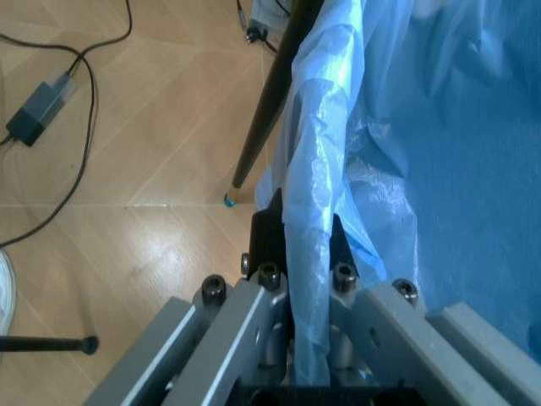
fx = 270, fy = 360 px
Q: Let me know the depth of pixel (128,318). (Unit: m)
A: 0.700 meters
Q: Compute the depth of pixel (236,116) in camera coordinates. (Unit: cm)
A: 88.2 centimeters
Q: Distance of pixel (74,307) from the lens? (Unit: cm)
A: 67.5 centimeters
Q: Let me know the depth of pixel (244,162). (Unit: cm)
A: 64.1 centimeters
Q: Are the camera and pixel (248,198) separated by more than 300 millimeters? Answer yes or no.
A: yes
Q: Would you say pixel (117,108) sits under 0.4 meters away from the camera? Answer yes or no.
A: no
